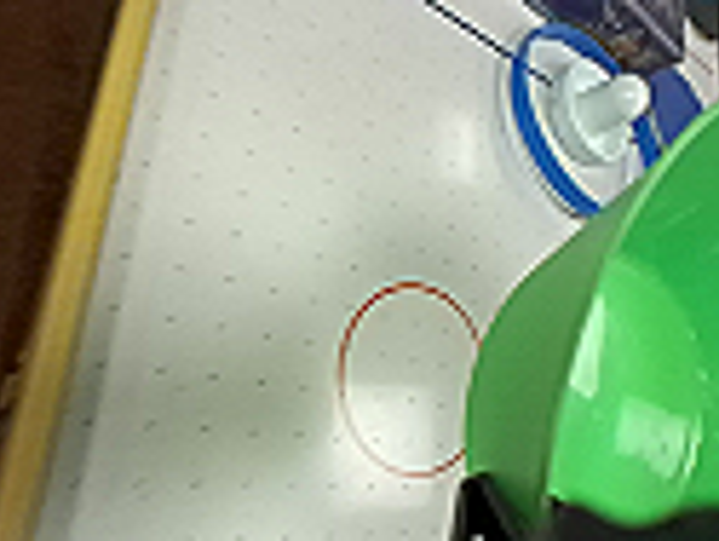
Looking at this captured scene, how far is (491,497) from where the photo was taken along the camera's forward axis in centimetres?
9.9

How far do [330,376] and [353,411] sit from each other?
25 millimetres

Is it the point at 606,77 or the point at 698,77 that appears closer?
the point at 606,77

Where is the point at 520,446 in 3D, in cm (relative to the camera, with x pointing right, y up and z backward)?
(3.1, -3.4, -9.9)

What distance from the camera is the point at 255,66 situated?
0.318m

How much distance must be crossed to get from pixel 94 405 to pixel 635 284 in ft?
0.751

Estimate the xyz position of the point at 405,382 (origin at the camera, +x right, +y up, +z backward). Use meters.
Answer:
(0.029, -0.071, -0.329)

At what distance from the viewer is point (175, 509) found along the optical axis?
0.247 metres

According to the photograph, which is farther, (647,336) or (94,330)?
(94,330)

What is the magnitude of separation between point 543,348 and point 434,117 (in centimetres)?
32.4

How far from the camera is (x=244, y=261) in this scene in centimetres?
28.9

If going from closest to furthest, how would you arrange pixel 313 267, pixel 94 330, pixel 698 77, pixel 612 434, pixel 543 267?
pixel 543 267, pixel 612 434, pixel 94 330, pixel 313 267, pixel 698 77

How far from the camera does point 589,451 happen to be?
16.9cm

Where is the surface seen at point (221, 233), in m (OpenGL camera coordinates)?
(-0.073, 0.020, -0.284)

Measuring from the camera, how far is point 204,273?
27.5 cm

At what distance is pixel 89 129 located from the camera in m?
0.246

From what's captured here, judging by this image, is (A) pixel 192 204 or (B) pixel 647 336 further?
(A) pixel 192 204

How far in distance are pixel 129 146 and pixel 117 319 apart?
3.39 inches

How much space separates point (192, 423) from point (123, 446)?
30 mm

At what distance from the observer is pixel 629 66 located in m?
0.540

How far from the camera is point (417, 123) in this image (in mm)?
383

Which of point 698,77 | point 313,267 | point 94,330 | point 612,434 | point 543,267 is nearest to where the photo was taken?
point 543,267

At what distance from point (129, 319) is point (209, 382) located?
4.8cm
